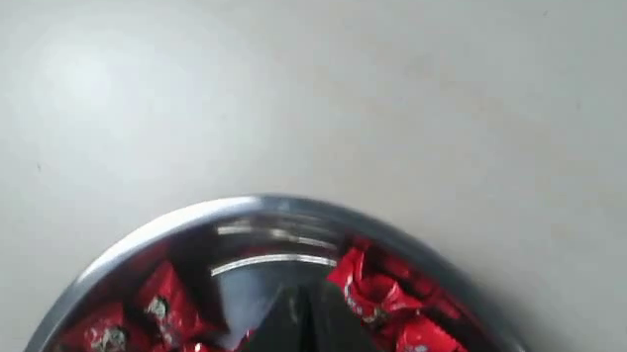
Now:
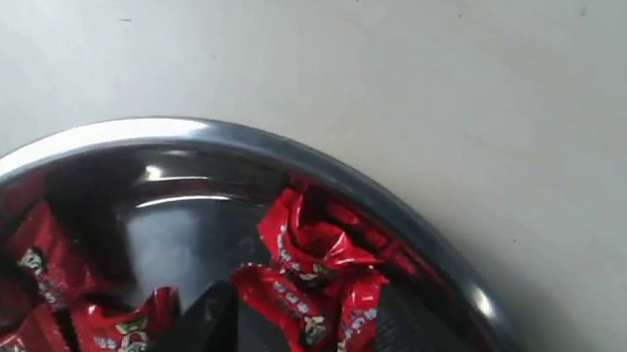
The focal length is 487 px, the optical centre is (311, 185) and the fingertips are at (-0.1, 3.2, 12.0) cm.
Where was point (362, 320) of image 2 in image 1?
out of view
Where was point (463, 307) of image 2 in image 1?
[495, 346]
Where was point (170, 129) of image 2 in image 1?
[261, 204]
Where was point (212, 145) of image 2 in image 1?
[292, 215]
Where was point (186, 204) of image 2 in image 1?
[268, 263]
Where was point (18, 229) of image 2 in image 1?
[146, 284]
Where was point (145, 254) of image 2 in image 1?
[236, 304]
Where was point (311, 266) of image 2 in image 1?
[372, 311]
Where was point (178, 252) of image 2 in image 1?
[263, 302]
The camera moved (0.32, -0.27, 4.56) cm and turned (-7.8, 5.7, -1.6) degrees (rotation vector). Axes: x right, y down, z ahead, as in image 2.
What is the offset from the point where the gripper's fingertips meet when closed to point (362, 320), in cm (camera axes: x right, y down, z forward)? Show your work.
In image 1: out of view, so can't triangulate
Estimated depth ≈ 15.2 cm
Right of the camera = (x − centre x) × depth / focal length = (362 − 311) × 15.2 / 487 = 1.6 cm
Down from the camera = (y − centre y) × depth / focal length = (320 − 185) × 15.2 / 487 = 4.2 cm
From the fingertips = (right, down, depth) − fingertips = (1.6, 4.2, 15.2) − (-0.1, 3.2, 12.0) = (1.7, 1.0, 3.2) cm
Is that point where the fingertips would close? no
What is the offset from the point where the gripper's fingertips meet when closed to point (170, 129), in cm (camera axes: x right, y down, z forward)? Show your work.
In image 1: (261, 204)
Lens distortion: small
With the camera's turn undone = (261, 204) rotated by (7.8, -5.7, 1.6) degrees = (211, 135)
Disparity in x = 211 − 170 = 41 px
Pixels from centre = 211 − 311 = -100 px
Depth = (focal length × move right − pixels from centre × move ahead) / disparity = (487 × 0.32 − (-100) × 4.56) / 41 = (155.84 − (-456)) / 41 = 611.84 / 41 = 14.9 cm
Right of the camera = (x − centre x) × depth / focal length = (170 − 311) × 14.9 / 487 = -4.3 cm
Down from the camera = (y − centre y) × depth / focal length = (129 − 185) × 14.9 / 487 = -1.7 cm
From the fingertips = (right, down, depth) − fingertips = (-4.3, -1.7, 14.9) − (-0.1, 3.2, 12.0) = (-4.2, -4.9, 2.9) cm
Is that point where the fingertips would close? no
